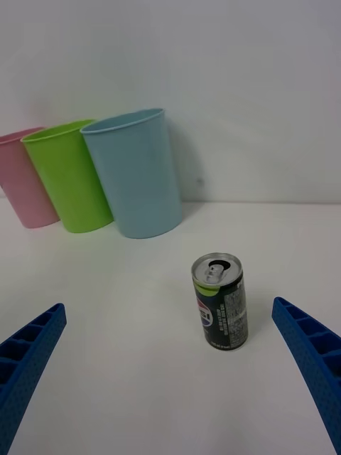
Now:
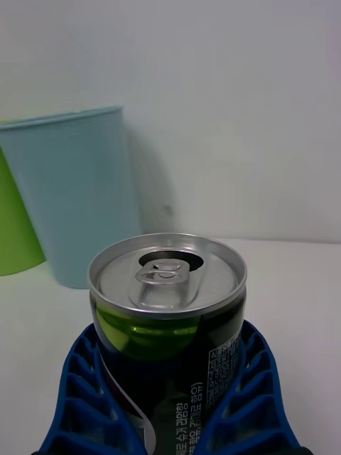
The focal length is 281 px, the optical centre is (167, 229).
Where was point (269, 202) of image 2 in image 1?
[276, 173]
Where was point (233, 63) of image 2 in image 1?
[244, 71]
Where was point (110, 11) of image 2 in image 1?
[153, 39]
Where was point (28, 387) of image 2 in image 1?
[116, 288]
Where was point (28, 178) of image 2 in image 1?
[106, 164]
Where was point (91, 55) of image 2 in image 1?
[140, 70]
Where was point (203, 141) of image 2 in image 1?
[224, 129]
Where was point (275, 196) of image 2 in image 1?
[281, 168]
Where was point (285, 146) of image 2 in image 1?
[286, 130]
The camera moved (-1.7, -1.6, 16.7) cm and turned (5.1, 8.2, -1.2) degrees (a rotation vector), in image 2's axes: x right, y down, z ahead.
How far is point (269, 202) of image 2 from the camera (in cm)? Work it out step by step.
Same point in image 1: (276, 173)
Lens distortion: small
Without the rotation = (276, 173) rotated by (-5.1, -8.2, 1.2) degrees = (232, 202)
Shift in x = 232 - 269 = -37 px
Pixels from centre = 232 - 167 = 65 px
Depth = (focal length * move right - pixels from centre * move ahead) / shift = (281 * (-1.7) - 65 * 16.7) / (-37) = (-477.7 - 1085.5) / (-37) = -1563.2 / (-37) = 42.2 cm
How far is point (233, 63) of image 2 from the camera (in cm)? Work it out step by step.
Same point in image 1: (244, 71)
Lens distortion: small
Without the rotation = (244, 71) rotated by (-5.1, -8.2, 1.2) degrees = (203, 107)
Shift in y = 107 - 63 = 44 px
Pixels from centre = 107 - 229 = -122 px
Depth = (focal length * move down - pixels from centre * move ahead) / shift = (281 * (-1.6) - (-122) * 16.7) / 44 = (-449.6 - (-2037.4)) / 44 = 1587.8 / 44 = 36.1 cm
